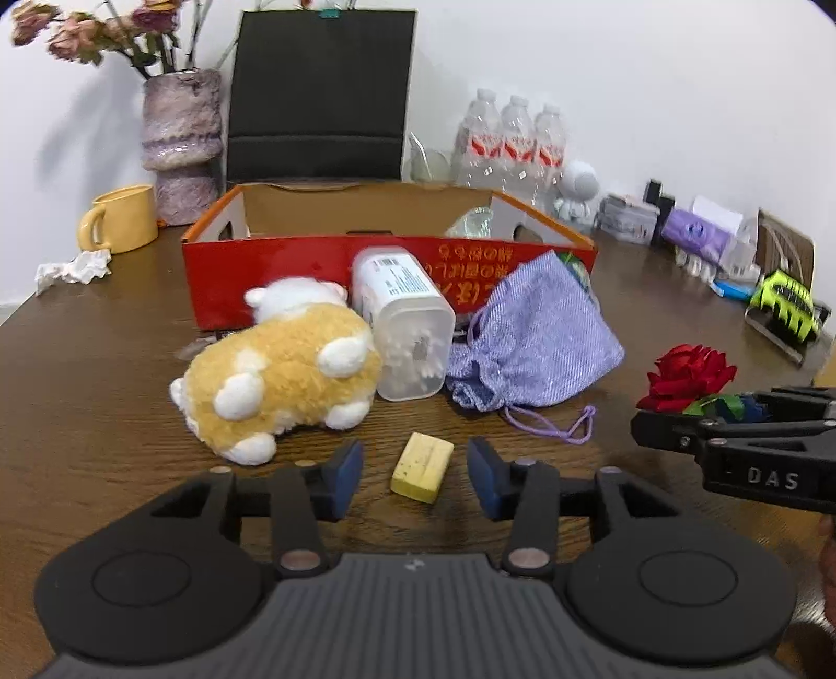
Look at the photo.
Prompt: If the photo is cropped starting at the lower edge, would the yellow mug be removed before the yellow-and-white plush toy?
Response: no

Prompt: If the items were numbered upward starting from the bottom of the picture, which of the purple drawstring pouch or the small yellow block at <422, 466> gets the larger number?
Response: the purple drawstring pouch

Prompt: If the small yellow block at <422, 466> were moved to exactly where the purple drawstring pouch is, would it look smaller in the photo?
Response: yes

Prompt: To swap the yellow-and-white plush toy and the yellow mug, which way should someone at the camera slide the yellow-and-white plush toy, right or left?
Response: left

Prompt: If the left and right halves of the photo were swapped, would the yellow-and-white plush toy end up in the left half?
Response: no

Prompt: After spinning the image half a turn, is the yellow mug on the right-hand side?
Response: yes

